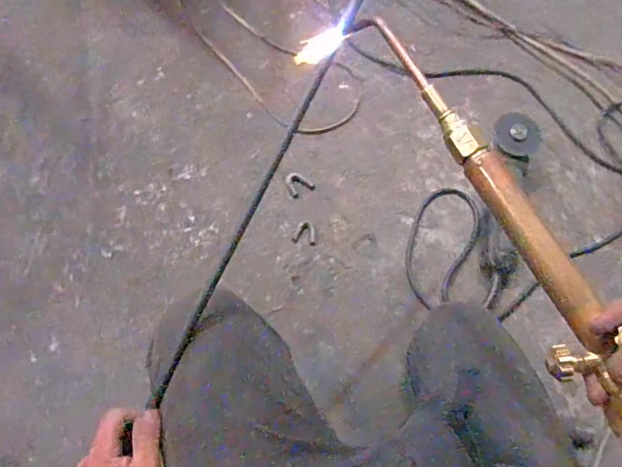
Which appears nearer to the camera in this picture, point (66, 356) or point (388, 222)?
point (66, 356)

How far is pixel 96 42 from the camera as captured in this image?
3.369 ft

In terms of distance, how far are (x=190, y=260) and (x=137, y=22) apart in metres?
0.555

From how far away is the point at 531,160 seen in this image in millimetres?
912

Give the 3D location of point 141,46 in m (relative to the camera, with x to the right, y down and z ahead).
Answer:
(-0.352, -0.387, 1.028)

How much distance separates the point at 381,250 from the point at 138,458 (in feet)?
1.772

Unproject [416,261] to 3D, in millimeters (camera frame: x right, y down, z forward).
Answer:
(188, 50, 869)

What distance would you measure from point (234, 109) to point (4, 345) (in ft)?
1.917

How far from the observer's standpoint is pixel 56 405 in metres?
0.747

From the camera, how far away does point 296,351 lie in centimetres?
79.6

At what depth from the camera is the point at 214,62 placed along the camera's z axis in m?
1.032

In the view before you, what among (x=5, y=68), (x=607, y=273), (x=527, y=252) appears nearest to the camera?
(x=527, y=252)

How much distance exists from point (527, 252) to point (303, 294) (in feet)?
1.666

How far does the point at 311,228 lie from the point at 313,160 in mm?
152

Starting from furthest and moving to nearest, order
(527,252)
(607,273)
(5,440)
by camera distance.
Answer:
(607,273) > (5,440) > (527,252)

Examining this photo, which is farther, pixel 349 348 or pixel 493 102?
pixel 493 102

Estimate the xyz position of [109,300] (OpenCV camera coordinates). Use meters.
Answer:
(-0.340, 0.113, 0.818)

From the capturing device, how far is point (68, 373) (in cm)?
76.5

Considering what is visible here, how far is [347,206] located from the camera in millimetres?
909

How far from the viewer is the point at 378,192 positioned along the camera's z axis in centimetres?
92.0

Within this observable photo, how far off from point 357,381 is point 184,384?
0.352 m

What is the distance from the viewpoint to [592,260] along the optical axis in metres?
0.868

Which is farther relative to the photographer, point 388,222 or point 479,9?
point 479,9
